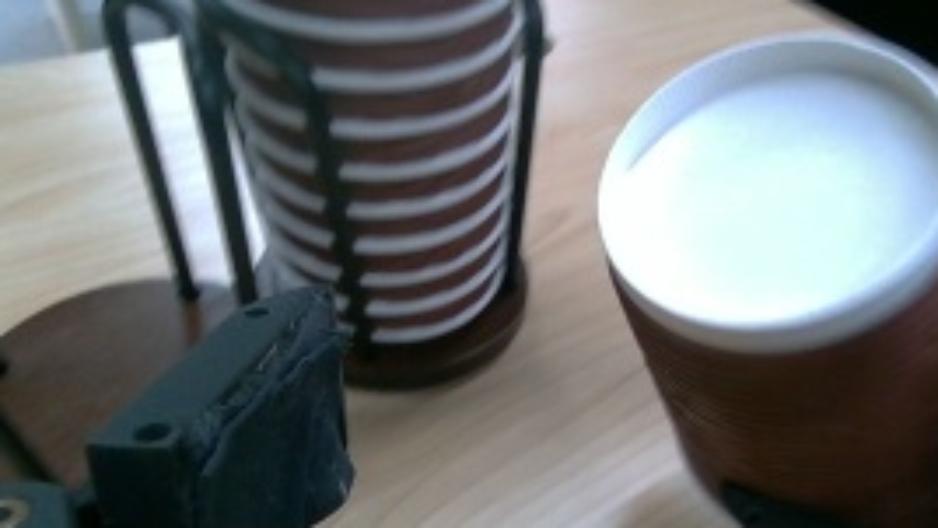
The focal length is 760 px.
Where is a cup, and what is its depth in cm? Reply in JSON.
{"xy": [789, 218], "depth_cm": 13.0}
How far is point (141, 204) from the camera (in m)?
0.334
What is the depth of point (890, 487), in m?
0.156
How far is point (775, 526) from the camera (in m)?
0.170
